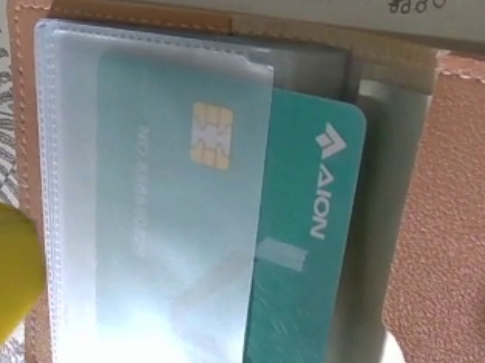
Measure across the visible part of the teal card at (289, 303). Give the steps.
Actual size ~ 1.5 cm
Edge pixels: (249, 299), (332, 309)
Size in the image = sqrt((332 - 249)**2 + (309 - 299)**2) = 84 px
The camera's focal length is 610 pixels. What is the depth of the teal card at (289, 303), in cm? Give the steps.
Depth = focal length * actual size / size in the image = 610 * 1.5 / 84 = 10.9 cm
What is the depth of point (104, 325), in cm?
13.9
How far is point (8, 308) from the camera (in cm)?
10.2
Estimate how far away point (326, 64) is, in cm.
9.5
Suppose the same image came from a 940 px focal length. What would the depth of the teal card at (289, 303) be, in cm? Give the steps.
Depth = focal length * actual size / size in the image = 940 * 1.5 / 84 = 16.8 cm
